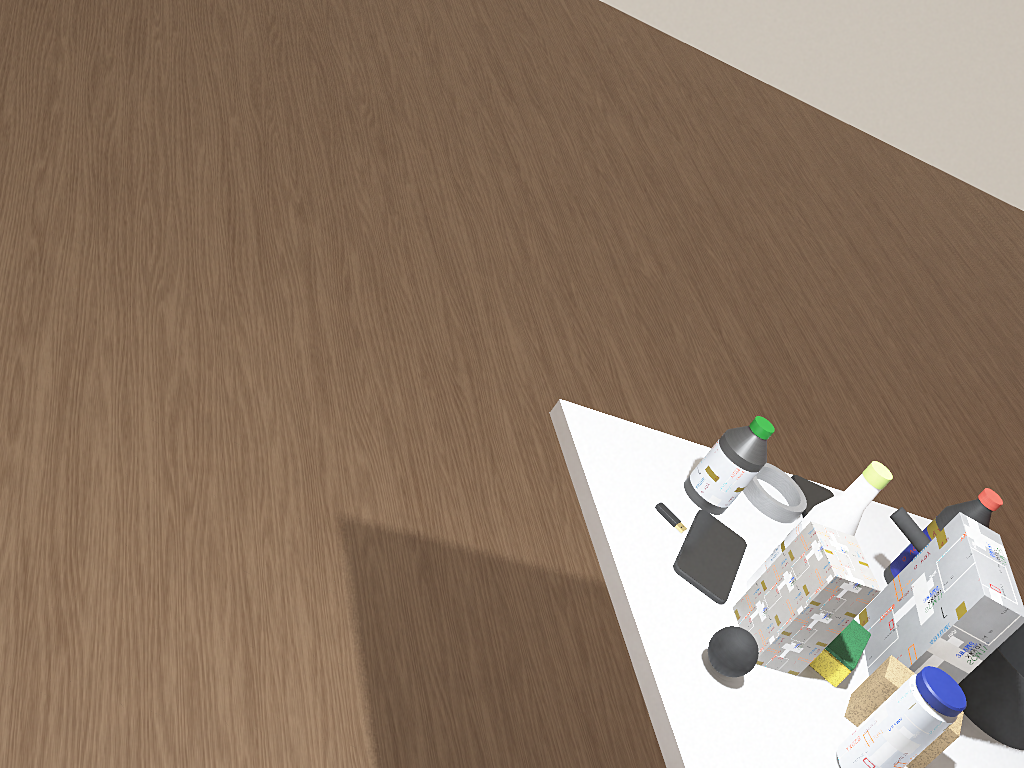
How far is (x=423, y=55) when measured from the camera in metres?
4.43

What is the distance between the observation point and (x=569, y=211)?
13.420 feet

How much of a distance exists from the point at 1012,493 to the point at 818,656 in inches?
113.04

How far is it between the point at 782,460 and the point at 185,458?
176.2 centimetres

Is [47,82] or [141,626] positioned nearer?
[141,626]

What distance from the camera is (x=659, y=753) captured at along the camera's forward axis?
96.39 inches

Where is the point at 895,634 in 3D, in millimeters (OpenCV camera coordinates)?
(476, 311, 1694)

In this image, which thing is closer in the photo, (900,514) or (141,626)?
(900,514)

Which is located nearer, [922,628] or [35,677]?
[922,628]

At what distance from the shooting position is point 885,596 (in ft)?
5.78

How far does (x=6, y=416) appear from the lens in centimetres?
222.7

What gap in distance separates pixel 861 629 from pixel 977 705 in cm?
19.5

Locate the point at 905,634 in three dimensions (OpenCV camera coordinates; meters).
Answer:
(0.483, 0.307, 1.673)

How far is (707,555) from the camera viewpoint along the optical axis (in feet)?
5.58

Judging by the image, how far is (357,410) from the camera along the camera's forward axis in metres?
2.75

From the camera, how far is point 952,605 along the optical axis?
5.289 ft

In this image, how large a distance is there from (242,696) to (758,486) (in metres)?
0.83
